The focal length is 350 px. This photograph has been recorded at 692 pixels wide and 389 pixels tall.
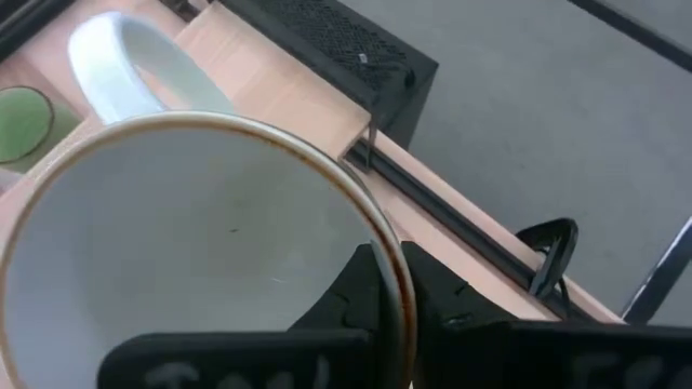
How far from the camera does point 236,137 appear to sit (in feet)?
0.311

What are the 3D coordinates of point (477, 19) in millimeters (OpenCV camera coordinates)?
(561, -761, 1496)

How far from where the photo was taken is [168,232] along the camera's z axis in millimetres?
115

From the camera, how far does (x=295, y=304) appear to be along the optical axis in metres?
0.123

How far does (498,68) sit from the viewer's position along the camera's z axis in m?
1.440

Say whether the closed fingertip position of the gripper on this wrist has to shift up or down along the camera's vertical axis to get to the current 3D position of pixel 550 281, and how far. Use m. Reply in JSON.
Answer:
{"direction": "down", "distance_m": 0.072}

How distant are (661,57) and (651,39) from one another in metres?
0.090

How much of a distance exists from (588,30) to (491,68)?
460 mm

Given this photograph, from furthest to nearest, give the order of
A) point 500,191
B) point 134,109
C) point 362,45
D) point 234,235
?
point 500,191, point 362,45, point 234,235, point 134,109

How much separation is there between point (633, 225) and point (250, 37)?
1.505 meters

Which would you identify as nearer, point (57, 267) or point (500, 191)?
point (57, 267)

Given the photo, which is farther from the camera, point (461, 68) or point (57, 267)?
point (461, 68)

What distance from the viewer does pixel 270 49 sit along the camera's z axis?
0.327 metres

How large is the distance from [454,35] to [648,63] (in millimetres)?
790

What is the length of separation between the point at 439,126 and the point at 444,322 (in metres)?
1.406

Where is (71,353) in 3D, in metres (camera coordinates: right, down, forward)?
(-0.090, 0.051, 0.114)

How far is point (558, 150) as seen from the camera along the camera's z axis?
1.352m

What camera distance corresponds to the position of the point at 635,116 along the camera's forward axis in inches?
54.02

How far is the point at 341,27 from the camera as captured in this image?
81.0 cm

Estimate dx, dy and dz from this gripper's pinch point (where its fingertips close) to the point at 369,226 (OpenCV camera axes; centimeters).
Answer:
(-0.5, -1.2, -2.5)

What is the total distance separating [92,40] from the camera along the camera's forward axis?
3.87 inches

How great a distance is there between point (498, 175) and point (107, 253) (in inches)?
54.91

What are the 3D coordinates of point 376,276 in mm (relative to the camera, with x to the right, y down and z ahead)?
(7, 19, 83)

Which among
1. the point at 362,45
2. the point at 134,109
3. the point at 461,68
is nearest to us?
the point at 134,109

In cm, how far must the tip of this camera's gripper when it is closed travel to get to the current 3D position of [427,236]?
32.6

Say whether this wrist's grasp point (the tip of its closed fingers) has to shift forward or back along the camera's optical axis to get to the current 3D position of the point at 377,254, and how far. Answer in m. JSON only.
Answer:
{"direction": "back", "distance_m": 0.023}

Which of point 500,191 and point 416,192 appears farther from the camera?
point 500,191
